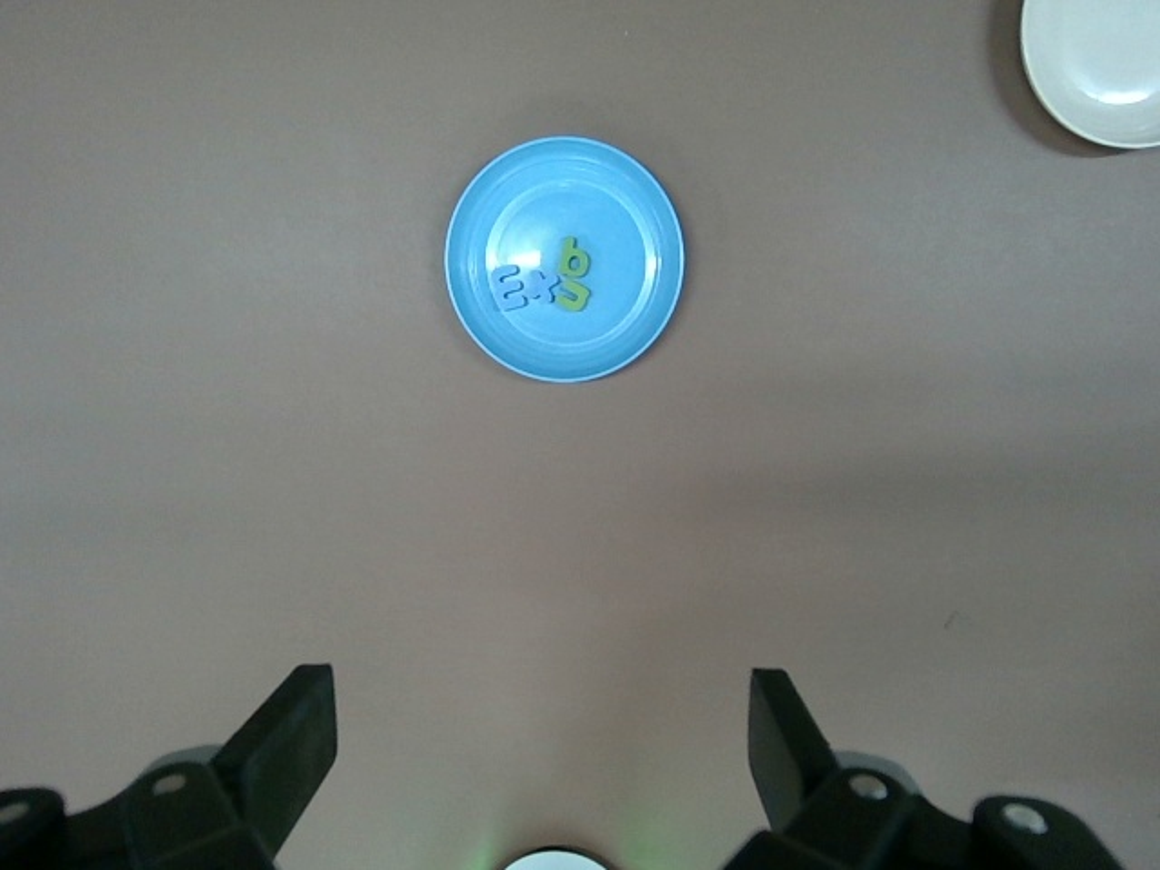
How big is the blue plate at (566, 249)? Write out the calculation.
True span ≈ 19.8 cm
Edge pixels: (564, 138), (564, 381)
Span in the image = 381 − 138 = 243 px
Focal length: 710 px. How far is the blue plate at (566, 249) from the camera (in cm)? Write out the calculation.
Depth = focal length × true span / span in the image = 710 × 19.8 / 243 = 57.9 cm
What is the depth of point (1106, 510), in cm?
64.2
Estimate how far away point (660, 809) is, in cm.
70.9
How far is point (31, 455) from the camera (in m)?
0.652
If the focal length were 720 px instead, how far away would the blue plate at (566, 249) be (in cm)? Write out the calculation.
Depth = focal length × true span / span in the image = 720 × 19.8 / 243 = 58.7 cm
